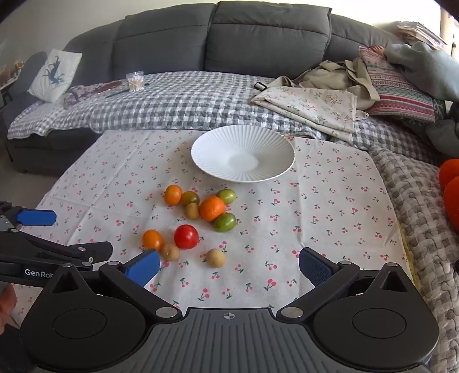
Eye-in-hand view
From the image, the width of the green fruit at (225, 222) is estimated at 37 mm.
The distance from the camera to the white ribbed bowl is 481 mm.
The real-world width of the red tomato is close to 36 mm.
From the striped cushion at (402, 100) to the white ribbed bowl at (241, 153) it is 569 mm.
